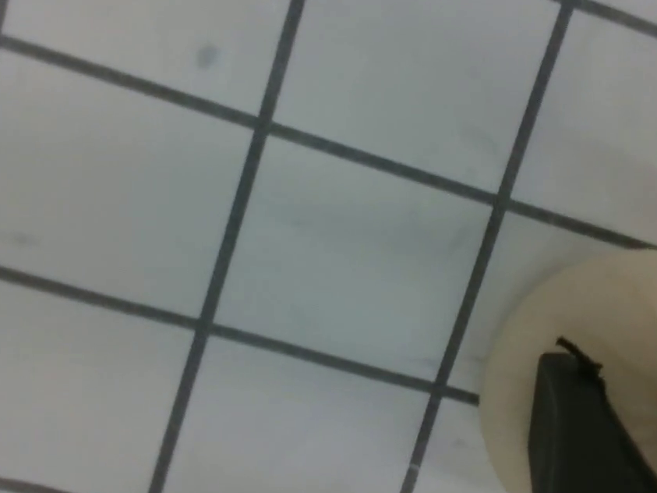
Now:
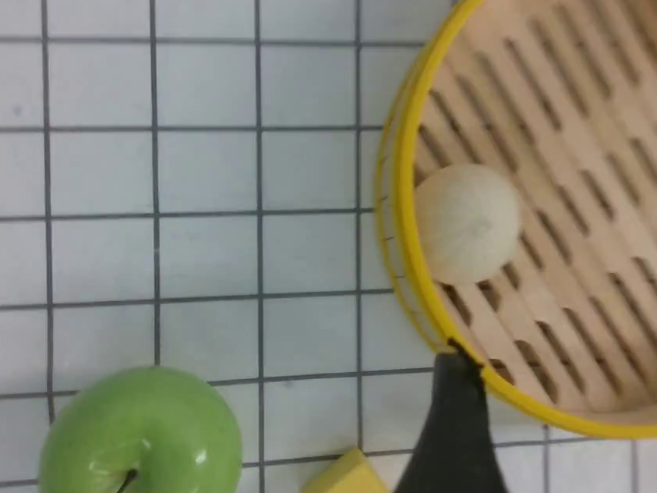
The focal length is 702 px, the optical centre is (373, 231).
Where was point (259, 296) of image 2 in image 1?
out of view
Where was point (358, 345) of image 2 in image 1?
out of view
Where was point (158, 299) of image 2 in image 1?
out of view
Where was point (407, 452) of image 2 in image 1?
out of view
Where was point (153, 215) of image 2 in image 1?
[437, 373]
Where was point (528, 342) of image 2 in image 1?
out of view
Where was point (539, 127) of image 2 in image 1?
out of view
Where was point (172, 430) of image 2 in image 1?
out of view
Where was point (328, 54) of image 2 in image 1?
out of view
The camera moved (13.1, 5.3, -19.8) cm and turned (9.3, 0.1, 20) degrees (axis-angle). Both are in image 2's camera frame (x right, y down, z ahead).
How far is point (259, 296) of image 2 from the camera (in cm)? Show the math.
In image 1: out of view, so can't triangulate
Depth by eye ≈ 34.3 cm
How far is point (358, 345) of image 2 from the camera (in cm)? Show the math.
In image 1: out of view, so can't triangulate
Depth by eye ≈ 35.2 cm
